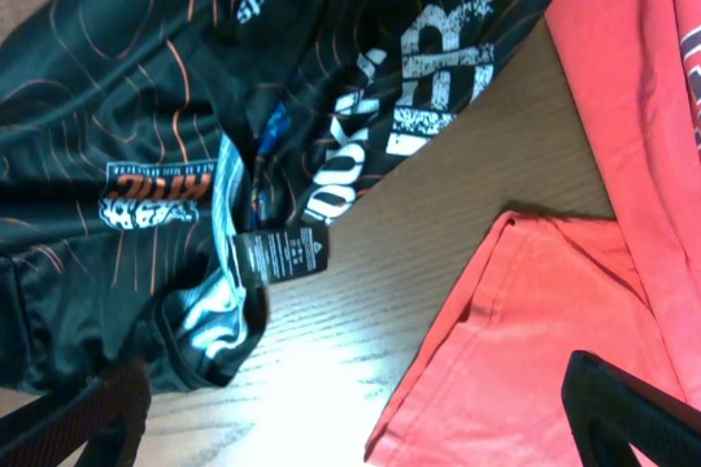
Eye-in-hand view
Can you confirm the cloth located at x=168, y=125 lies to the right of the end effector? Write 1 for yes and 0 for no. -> 0
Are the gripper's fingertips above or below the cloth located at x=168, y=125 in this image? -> below
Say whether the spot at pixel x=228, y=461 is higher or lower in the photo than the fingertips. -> lower
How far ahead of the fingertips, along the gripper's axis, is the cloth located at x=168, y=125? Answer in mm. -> 175mm
